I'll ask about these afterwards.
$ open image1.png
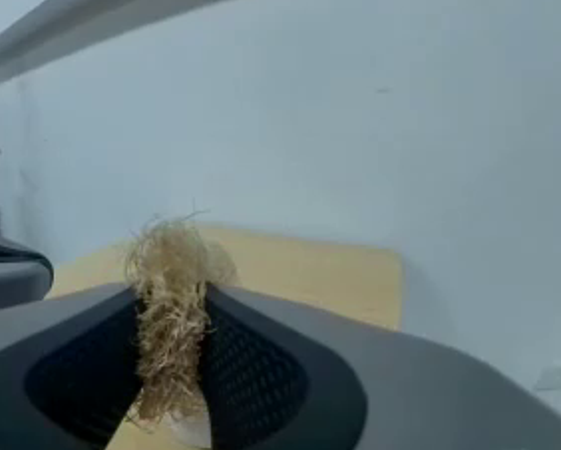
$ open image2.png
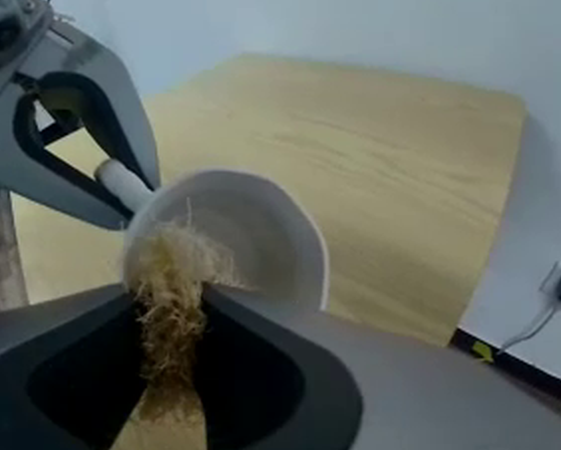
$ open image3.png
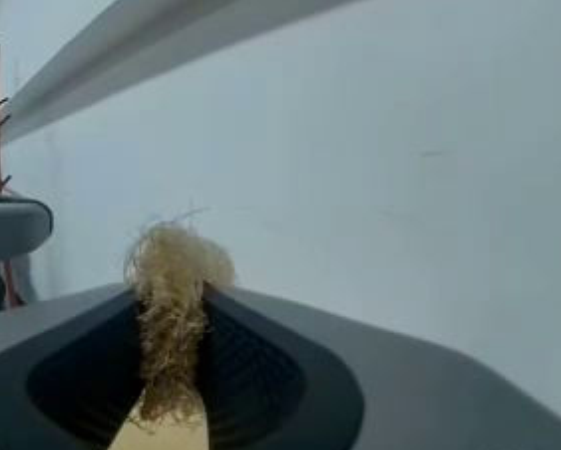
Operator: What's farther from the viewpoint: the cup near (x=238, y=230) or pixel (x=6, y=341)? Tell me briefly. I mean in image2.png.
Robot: The cup near (x=238, y=230), by depth.
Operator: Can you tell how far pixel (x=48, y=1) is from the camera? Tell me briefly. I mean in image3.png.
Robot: Somewhere near 25.1 inches.
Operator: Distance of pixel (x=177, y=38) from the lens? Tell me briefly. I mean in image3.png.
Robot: The camera is 23.8 inches from pixel (x=177, y=38).
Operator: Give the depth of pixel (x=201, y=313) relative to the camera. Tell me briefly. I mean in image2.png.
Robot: Looks like 4.2 inches.
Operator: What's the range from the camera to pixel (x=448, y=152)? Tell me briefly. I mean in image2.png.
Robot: Maybe 13.7 inches.
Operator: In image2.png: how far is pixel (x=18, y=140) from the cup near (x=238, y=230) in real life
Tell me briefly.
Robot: Best guess: 5.4 inches.
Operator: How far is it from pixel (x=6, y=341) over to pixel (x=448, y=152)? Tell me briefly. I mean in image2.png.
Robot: Roughly 16.0 inches in a straight line.
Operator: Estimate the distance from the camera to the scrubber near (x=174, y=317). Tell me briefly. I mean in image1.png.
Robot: The depth is 4.1 inches.
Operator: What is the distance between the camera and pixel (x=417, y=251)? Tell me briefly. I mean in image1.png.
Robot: Somewhere near 27.0 inches.
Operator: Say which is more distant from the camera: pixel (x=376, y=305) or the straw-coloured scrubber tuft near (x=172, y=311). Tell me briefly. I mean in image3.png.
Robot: Pixel (x=376, y=305) is farther.
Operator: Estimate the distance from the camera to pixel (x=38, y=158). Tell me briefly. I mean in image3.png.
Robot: About 47.8 inches.
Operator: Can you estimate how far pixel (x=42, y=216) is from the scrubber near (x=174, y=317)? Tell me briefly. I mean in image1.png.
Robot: The distance is about 60.0 inches.
